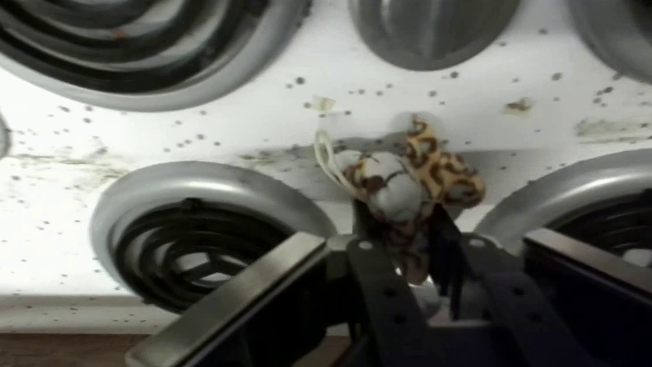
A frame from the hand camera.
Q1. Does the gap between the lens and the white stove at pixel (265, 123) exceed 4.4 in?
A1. Yes

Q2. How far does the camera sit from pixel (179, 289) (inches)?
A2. 9.3

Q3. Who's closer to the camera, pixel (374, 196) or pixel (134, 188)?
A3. pixel (374, 196)

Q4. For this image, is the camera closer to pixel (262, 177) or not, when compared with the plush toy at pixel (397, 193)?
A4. No

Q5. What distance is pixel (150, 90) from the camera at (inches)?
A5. 6.0

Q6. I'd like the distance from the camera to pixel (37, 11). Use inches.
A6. 5.6

